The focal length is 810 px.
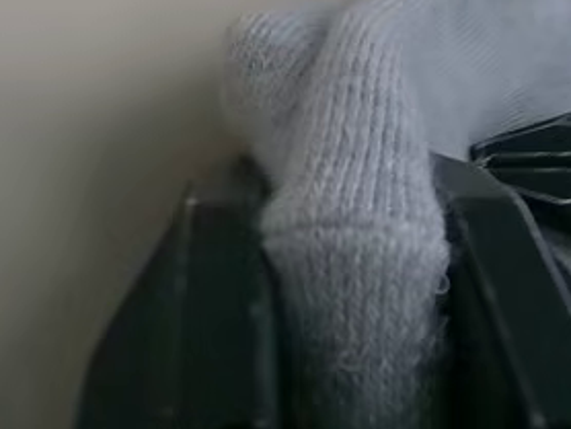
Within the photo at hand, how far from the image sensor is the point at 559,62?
17.1 cm

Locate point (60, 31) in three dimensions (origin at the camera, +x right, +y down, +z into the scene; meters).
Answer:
(-0.029, -0.023, 0.099)

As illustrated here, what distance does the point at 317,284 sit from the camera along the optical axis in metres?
0.07

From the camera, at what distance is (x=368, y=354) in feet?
0.22

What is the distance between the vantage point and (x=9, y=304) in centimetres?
8.8

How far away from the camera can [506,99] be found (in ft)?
0.51

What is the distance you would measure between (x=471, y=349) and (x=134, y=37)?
0.06 metres

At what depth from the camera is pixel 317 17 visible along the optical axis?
0.10m

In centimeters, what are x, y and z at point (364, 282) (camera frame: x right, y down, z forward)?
(0.6, 0.5, 6.6)

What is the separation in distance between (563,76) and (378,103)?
0.11 m

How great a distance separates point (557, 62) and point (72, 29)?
0.361ft

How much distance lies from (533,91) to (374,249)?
0.11 metres

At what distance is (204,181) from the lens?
0.08 m

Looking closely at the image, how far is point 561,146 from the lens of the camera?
0.15 metres

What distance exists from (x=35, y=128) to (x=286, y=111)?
0.101ft

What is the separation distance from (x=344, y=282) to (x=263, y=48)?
38 mm

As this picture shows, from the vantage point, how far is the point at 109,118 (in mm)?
101

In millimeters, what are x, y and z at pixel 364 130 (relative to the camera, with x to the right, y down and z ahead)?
(7, -8, 75)
